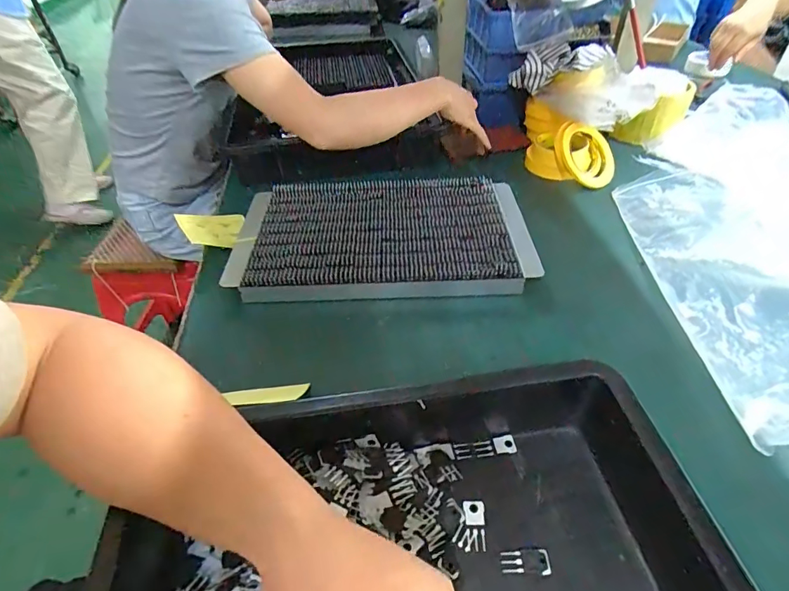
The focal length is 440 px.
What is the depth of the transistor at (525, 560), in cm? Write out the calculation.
Endpoints: (499, 562), (550, 562)
Actual size ≈ 3.6 cm
Apparent size = 550 - 499 = 51 px
Depth = focal length · actual size / apparent size = 440 · 3.6 / 51 = 31.1 cm
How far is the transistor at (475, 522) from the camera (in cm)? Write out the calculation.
Endpoints: (474, 500), (476, 552)
Actual size ≈ 3.9 cm
Apparent size = √((476 - 474)² + (552 - 500)²) = 52 px
Depth = focal length · actual size / apparent size = 440 · 3.9 / 52 = 33.0 cm
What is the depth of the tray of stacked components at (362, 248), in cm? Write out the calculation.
Endpoints: (222, 272), (540, 260)
Actual size ≈ 42.3 cm
Apparent size = √((540 - 222)² + (272 - 260)²) = 318 px
Depth = focal length · actual size / apparent size = 440 · 42.3 / 318 = 58.5 cm
